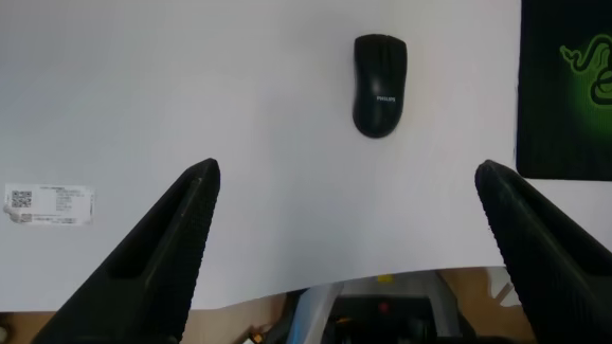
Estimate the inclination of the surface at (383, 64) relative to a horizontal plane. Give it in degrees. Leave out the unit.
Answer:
7
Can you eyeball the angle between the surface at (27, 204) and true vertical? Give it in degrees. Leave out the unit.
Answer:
89
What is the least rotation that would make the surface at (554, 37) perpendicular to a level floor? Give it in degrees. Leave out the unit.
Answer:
89
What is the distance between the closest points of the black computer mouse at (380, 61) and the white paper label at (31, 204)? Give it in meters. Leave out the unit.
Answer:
0.28
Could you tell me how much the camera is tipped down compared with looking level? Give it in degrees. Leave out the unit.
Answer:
82
